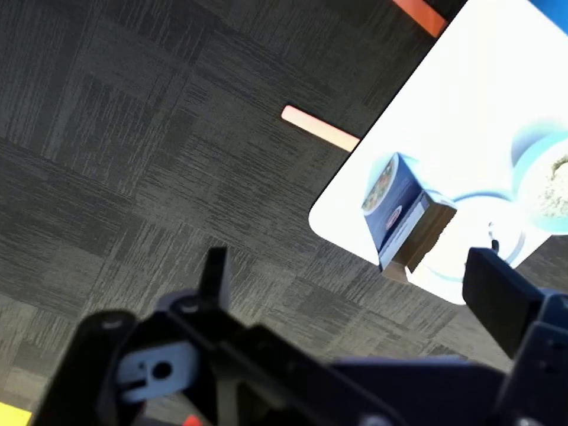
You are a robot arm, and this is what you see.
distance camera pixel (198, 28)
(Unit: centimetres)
The camera is 112.7 cm from pixel (198, 28).
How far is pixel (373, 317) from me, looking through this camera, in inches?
Approximately 63.7 in.
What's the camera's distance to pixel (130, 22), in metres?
Somewhere near 1.114 m.
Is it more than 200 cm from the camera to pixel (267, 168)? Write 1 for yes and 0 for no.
0
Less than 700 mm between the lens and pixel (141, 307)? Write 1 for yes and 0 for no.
0
